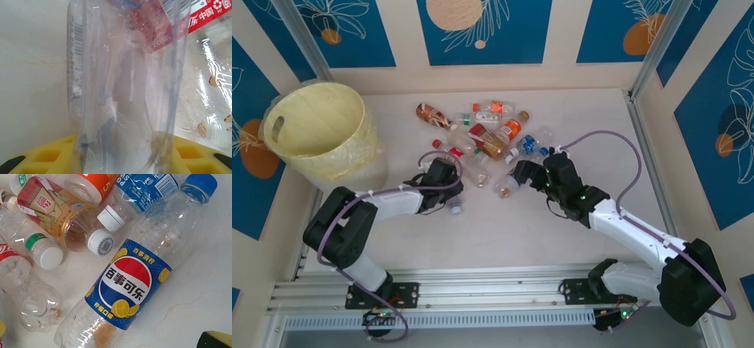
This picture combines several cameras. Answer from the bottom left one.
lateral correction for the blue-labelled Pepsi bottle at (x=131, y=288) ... Right
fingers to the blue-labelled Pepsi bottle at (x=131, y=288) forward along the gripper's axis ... 0.09 metres
